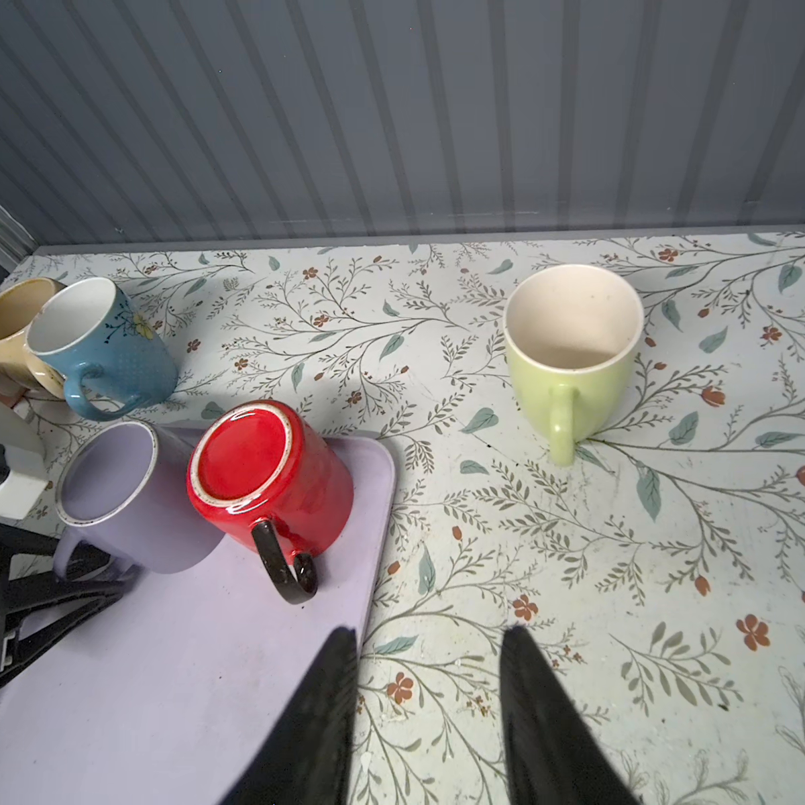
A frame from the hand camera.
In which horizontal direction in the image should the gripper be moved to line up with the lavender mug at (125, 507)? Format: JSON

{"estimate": "left"}

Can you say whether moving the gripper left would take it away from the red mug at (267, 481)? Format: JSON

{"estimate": false}

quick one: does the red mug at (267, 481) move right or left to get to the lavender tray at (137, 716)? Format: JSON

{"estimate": "left"}

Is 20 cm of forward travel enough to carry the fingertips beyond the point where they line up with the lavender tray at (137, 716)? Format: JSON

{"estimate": true}

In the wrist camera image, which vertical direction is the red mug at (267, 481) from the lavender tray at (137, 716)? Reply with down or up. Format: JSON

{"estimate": "up"}

